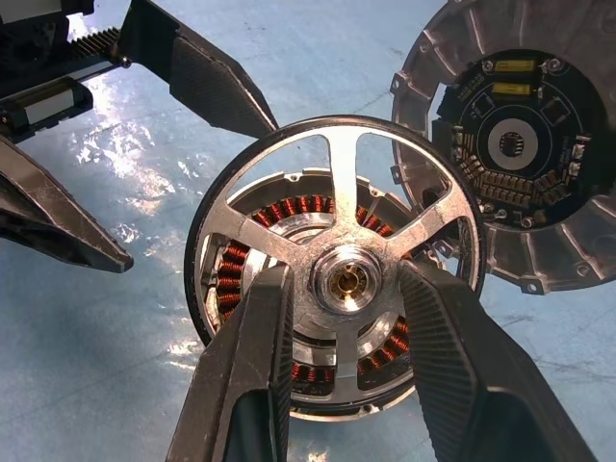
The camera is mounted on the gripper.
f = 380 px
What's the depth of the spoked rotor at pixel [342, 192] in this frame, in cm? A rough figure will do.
10 cm

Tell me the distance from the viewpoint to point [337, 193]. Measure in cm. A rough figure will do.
10 cm

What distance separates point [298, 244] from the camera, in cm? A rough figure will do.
10 cm

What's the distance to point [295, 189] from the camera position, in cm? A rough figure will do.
13 cm

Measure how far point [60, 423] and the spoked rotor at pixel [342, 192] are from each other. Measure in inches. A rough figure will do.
5 in

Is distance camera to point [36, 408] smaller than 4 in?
No

